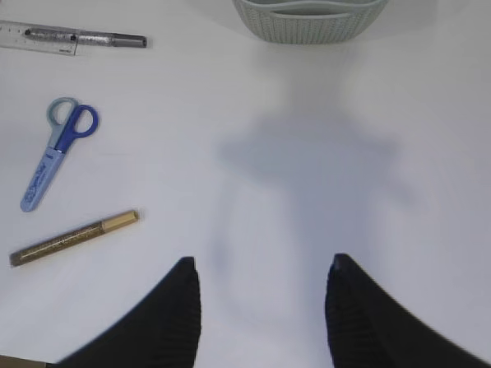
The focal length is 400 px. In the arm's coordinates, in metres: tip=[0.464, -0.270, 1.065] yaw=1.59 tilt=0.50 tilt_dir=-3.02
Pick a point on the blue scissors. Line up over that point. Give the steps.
Blue scissors: at (57, 151)
Where the gripper would land: (271, 226)
Error right in the picture ≈ -0.218 m
Error up in the picture ≈ 0.077 m
Picture right, in the arm's axes = (cos(yaw), sin(yaw)) = (cos(1.59), sin(1.59)) = (-0.019, 1.000)
Picture up, in the arm's axes = (-sin(yaw), cos(yaw)) = (-1.000, -0.019)
Move = error right × picture right + error up × picture up = -0.218 × (-0.019, 1.000) + 0.077 × (-1.000, -0.019) = (-0.073, -0.219) m
Target = tip + move = (0.464, -0.270) + (-0.073, -0.219) = (0.391, -0.489) m
Distance to move = √((-0.073)² + (-0.219)²) = 0.231 m
Lined up before moving (within 0.02 m)? 0.231 ≥ 0.02, so no
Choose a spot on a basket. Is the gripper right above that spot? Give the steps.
Basket: at (308, 20)
Where the gripper would land: (271, 226)
Error right in the picture ≈ 0.033 m
Error up in the picture ≈ 0.180 m
Picture right, in the arm's axes = (cos(yaw), sin(yaw)) = (cos(1.59), sin(1.59)) = (-0.019, 1.000)
Picture up, in the arm's axes = (-sin(yaw), cos(yaw)) = (-1.000, -0.019)
Move = error right × picture right + error up × picture up = 0.033 × (-0.019, 1.000) + 0.180 × (-1.000, -0.019) = (-0.181, 0.030) m
Target = tip + move = (0.464, -0.270) + (-0.181, 0.030) = (0.283, -0.240) m
Distance to move = √((-0.181)² + 0.030²) = 0.183 m
Lined up (within 0.02 m)? 0.183 ≥ 0.02, so no
